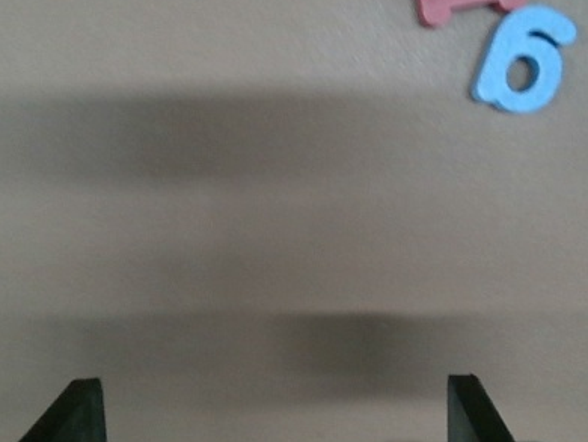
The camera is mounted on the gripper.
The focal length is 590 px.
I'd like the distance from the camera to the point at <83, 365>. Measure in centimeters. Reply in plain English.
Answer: From where the picture was taken, the point at <83, 365> is about 22.0 cm away.
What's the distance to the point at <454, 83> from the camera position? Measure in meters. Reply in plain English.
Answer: The camera is separated from the point at <454, 83> by 0.186 m.
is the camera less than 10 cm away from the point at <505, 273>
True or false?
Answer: False.
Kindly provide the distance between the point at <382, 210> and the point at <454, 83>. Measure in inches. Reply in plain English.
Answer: The estimated distance from the point at <454, 83> to the point at <382, 210> is 1.9 in.
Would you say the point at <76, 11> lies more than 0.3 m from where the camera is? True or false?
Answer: False.
